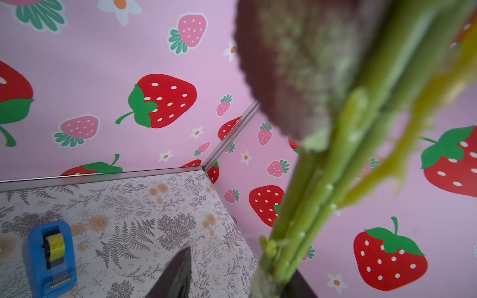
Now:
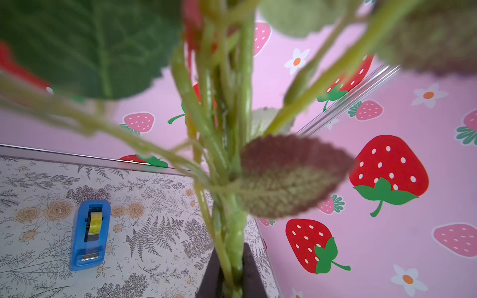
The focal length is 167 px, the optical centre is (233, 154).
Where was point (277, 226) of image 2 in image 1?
[241, 200]
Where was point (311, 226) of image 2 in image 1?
[268, 191]
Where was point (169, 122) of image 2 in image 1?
[117, 122]
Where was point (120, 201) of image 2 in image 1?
[77, 218]
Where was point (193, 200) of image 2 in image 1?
[159, 197]
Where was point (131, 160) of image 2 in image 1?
[77, 173]
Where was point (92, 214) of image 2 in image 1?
[49, 238]
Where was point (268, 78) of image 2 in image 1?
[212, 67]
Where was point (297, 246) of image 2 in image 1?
[261, 210]
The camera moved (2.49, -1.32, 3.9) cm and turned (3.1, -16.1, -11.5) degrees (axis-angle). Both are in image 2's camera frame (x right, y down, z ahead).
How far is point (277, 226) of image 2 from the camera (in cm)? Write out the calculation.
In image 1: (241, 200)
Lens distortion: small
Corrected for the turn = (241, 200) rotated by (-3.1, 16.1, 11.5) degrees = (279, 218)
Parallax in y = 218 - 226 = -8 px, too small to triangulate
Depth by eye ~ 67.5 cm
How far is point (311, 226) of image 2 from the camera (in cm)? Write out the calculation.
In image 1: (268, 191)
Lens distortion: small
Corrected for the turn = (268, 191) rotated by (-3.1, 16.1, 11.5) degrees = (312, 217)
Parallax in y = 217 - 226 = -9 px, too small to triangulate
Depth by eye ~ 58.3 cm
